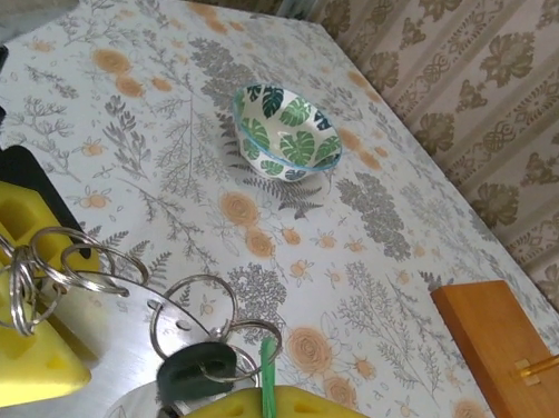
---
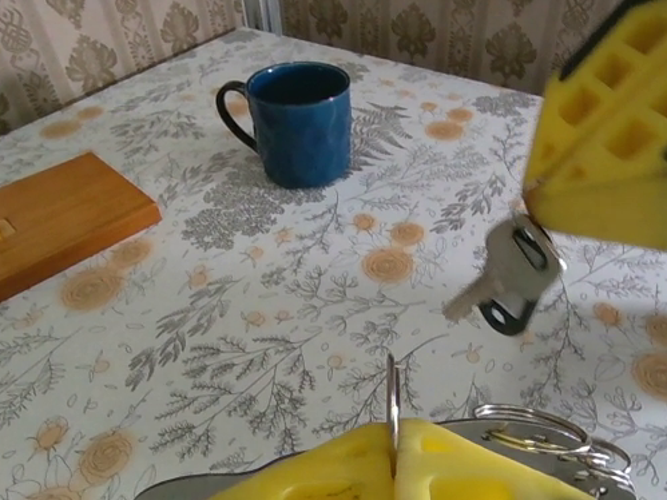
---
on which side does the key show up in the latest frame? Right.
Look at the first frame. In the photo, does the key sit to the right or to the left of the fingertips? Left.
